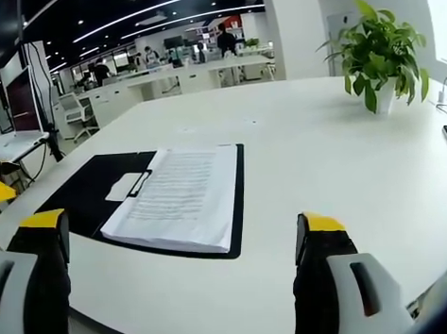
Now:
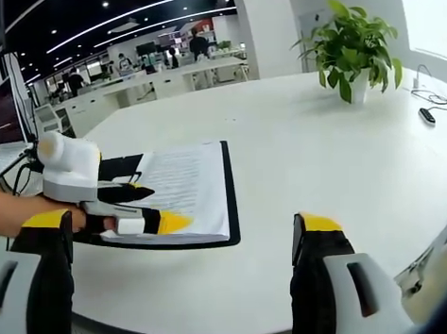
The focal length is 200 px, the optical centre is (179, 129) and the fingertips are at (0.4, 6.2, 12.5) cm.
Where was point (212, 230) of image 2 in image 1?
[213, 241]
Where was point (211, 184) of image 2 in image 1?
[220, 190]
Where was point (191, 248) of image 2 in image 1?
[190, 256]
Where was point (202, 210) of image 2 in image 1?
[206, 218]
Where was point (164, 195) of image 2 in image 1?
[170, 198]
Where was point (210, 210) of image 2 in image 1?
[214, 219]
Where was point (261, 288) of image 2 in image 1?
[260, 304]
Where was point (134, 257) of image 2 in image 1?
[134, 258]
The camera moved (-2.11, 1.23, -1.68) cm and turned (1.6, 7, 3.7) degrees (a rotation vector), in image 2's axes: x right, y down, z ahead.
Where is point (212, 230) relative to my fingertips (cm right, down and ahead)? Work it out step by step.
Same point in image 1: (213, 241)
Lens distortion: too large to triangulate
Depth by eye ≈ 25.6 cm
Right of the camera ≈ 4.8 cm
Down from the camera ≈ 14.5 cm
From the fingertips = (right, down, depth) − fingertips = (4.8, 14.5, 25.6) − (0.4, 6.2, 12.5) = (4.4, 8.3, 13.1) cm
Between the fingers? no
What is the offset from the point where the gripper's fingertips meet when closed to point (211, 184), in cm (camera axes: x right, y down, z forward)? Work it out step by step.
Same point in image 1: (220, 190)
Lens distortion: too large to triangulate
Depth by eye ≈ 35.7 cm
Right of the camera ≈ 6.0 cm
Down from the camera ≈ 10.2 cm
From the fingertips = (right, down, depth) − fingertips = (6.0, 10.2, 35.7) − (0.4, 6.2, 12.5) = (5.6, 4.0, 23.2) cm
Between the fingers? no
